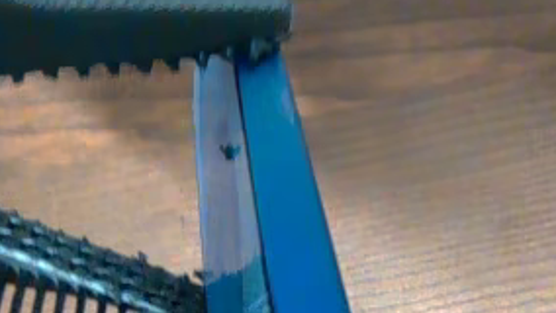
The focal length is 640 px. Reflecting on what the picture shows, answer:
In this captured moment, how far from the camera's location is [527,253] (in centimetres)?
26.8

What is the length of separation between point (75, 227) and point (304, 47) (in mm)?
136

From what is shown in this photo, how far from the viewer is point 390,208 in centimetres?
27.9

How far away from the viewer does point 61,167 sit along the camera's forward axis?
0.30 metres

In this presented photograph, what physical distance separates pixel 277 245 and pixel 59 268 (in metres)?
0.09

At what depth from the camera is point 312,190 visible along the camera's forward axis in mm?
75

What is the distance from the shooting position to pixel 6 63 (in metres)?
0.07

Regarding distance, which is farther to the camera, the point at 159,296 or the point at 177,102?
the point at 177,102

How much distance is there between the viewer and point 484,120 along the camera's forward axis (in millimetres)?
283

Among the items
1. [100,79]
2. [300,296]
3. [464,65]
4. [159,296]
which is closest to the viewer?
[300,296]

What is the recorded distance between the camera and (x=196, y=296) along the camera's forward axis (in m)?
0.15

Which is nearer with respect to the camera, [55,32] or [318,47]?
[55,32]

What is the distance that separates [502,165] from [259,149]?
22.2 cm

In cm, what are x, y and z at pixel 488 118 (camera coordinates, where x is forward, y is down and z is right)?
(28.3, -1.7, 9.3)

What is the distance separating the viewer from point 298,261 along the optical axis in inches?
2.69

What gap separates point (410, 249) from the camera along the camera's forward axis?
0.898 feet

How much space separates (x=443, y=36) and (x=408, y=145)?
0.06 metres

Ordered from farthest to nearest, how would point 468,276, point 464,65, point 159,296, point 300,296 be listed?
point 464,65 > point 468,276 > point 159,296 > point 300,296

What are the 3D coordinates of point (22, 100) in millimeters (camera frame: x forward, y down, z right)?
(313, -28, -127)

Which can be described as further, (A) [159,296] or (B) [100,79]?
(B) [100,79]

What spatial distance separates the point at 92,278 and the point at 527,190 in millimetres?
197

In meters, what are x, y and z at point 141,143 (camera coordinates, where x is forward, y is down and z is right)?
(0.300, -0.006, -0.064)
